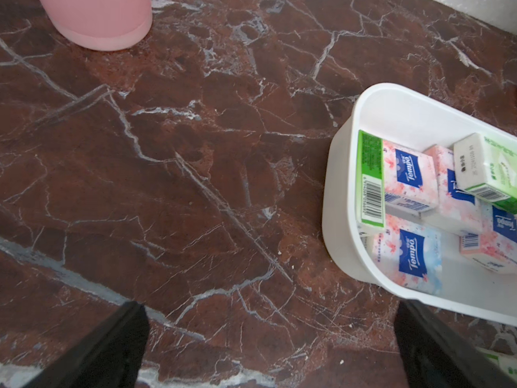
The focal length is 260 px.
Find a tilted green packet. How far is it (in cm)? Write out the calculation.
Position in the image: (493, 172)
Edge pixels: (484, 201), (508, 149)
Size in pixels = √((508 − 484)² + (201 − 149)²) = 57 px
Real size ≈ 5.6 cm
Distance = focal length × real size ÷ size in pixels = 260 × 5.6 ÷ 57 = 25.5 cm
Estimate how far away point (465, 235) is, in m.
0.27
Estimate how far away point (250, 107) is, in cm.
25.7
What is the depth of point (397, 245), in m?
0.22
